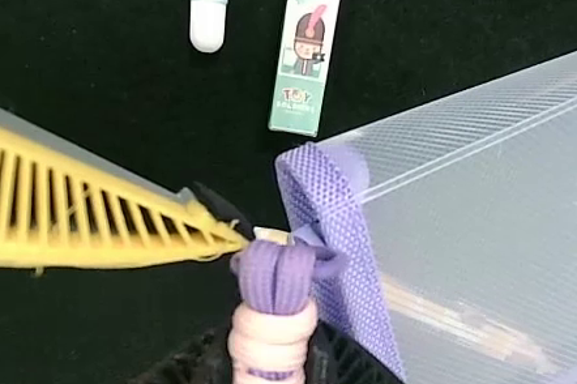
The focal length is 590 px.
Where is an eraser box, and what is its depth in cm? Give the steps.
Location: (310, 51)
Opposite edges: (281, 41), (330, 48)
Span in pixels = sqrt((330 - 281)**2 + (48 - 41)**2) = 49 px
True span ~ 1.6 cm
Distance from the camera = focal length * true span / span in pixels = 590 * 1.6 / 49 = 19.3 cm
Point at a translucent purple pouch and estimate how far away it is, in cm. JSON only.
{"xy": [517, 222], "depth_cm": 24.0}
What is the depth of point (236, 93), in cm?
21.2
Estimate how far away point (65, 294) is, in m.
0.23
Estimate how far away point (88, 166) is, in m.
0.10
